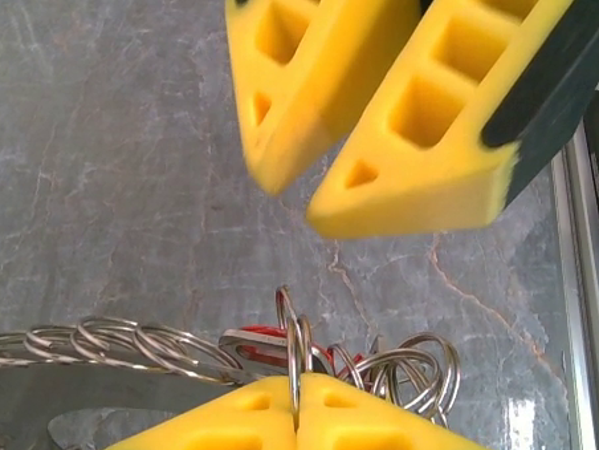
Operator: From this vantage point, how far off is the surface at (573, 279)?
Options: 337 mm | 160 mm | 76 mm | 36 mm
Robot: 337 mm
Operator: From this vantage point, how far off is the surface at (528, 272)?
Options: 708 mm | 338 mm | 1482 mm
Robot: 338 mm
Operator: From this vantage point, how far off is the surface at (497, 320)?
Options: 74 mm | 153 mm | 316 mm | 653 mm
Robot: 316 mm
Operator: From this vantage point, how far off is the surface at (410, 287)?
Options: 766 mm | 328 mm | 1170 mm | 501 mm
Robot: 328 mm
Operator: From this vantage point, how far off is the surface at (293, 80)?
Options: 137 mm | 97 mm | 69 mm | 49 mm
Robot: 97 mm
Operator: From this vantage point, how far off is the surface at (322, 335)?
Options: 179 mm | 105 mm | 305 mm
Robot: 305 mm
